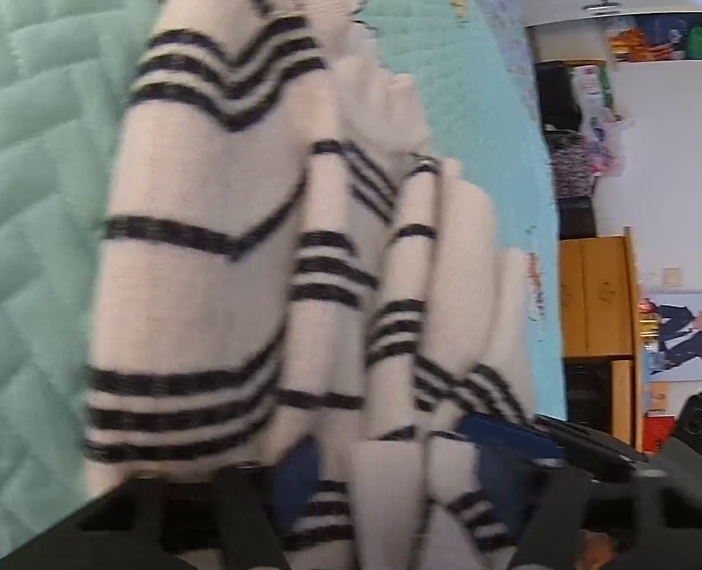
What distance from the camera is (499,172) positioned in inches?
18.09

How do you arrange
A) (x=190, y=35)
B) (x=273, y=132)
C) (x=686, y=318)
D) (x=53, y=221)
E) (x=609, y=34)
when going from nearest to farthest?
(x=53, y=221) → (x=190, y=35) → (x=273, y=132) → (x=686, y=318) → (x=609, y=34)

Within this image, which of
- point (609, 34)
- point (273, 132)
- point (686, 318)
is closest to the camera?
point (273, 132)

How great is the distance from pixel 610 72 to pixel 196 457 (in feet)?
8.489

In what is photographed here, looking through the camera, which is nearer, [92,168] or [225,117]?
[92,168]

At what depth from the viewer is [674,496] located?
64 millimetres

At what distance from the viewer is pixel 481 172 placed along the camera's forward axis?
0.382m

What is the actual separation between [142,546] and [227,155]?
8.8cm

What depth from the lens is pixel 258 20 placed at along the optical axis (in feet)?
0.389

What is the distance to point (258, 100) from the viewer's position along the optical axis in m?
0.119

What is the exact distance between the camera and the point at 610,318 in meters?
1.292

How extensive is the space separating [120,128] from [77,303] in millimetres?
41

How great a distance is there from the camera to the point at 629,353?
123.5 cm

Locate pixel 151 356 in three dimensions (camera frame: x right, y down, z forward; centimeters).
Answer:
(-4.2, 1.4, 8.8)

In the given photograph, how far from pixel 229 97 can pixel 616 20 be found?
8.947 ft

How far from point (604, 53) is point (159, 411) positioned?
2652 mm

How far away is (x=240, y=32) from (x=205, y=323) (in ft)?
0.266

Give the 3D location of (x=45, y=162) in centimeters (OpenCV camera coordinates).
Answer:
(-6.3, -2.6, 7.6)

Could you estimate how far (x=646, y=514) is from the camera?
6.1cm

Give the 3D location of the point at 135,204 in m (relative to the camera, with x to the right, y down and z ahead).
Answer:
(-0.046, -0.018, 0.088)

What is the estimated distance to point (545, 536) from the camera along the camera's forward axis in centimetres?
6.1

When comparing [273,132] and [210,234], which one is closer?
[210,234]

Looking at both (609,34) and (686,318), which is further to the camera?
(609,34)
